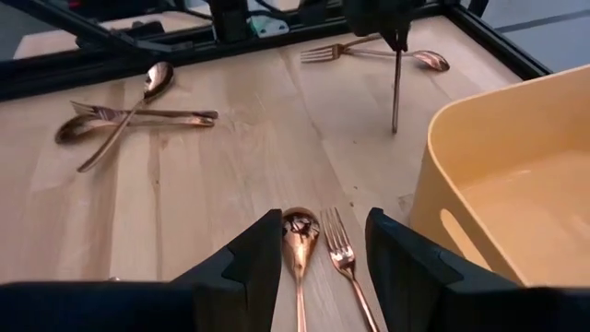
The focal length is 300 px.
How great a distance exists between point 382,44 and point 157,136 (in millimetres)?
360

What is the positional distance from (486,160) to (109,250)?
0.371 metres

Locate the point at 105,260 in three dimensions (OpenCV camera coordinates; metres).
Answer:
(-0.179, 0.086, 0.276)

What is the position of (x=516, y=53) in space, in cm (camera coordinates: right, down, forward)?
(30.9, -16.1, 41.3)

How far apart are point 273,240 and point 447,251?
0.145 ft

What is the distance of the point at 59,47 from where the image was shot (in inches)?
19.53

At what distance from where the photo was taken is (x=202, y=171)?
1.096ft

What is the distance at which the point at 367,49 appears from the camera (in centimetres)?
46.1

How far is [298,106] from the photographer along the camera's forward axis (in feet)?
1.284

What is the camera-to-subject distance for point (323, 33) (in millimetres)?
481

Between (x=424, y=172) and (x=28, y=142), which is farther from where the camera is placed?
(x=28, y=142)

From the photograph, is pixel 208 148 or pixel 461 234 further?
pixel 208 148

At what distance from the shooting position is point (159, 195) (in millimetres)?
317

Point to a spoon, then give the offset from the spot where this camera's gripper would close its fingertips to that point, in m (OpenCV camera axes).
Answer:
(300, 231), offset (-0.007, 0.042, 0.173)

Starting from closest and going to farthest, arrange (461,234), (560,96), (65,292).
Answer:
(65,292) < (461,234) < (560,96)

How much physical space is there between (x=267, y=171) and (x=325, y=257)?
4.52 inches

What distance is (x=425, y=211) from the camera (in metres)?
0.222

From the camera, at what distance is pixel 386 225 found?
0.292 feet

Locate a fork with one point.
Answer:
(338, 234)
